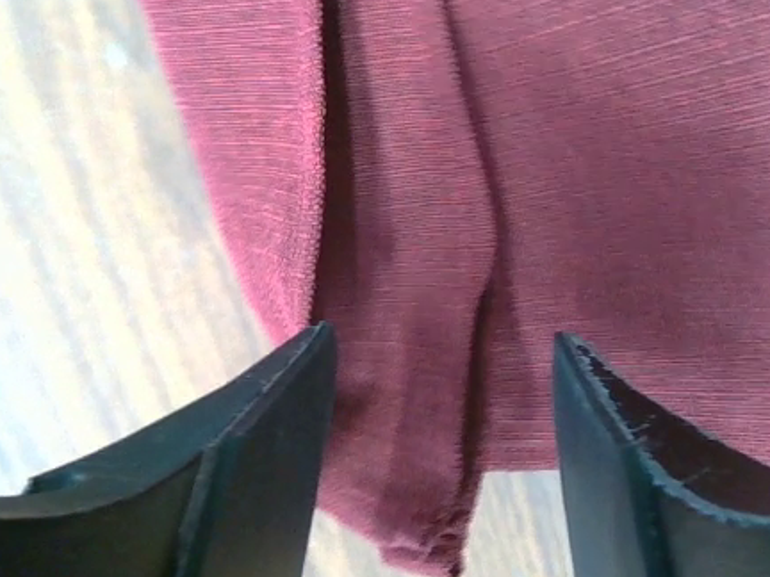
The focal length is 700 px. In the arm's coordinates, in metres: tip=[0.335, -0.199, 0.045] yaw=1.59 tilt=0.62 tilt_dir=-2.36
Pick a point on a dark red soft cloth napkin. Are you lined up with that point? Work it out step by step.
Dark red soft cloth napkin: at (669, 75)
Where the gripper would land, going straight down: (474, 313)
Gap right in the picture ≈ 0.037 m
Gap up in the picture ≈ 0.056 m
Picture right, in the arm's axes = (cos(yaw), sin(yaw)) = (cos(1.59), sin(1.59)) = (-0.019, 1.000)
Picture up, in the arm's axes = (-sin(yaw), cos(yaw)) = (-1.000, -0.019)
Move = gap right * picture right + gap up * picture up = 0.037 * (-0.019, 1.000) + 0.056 * (-1.000, -0.019) = (-0.057, 0.036) m
Goal = tip + move = (0.335, -0.199) + (-0.057, 0.036) = (0.278, -0.163) m
Distance to move = sqrt((-0.057)^2 + 0.036^2) = 0.067 m
Lined up (within 0.02 m)? 0.067 >= 0.02, so no
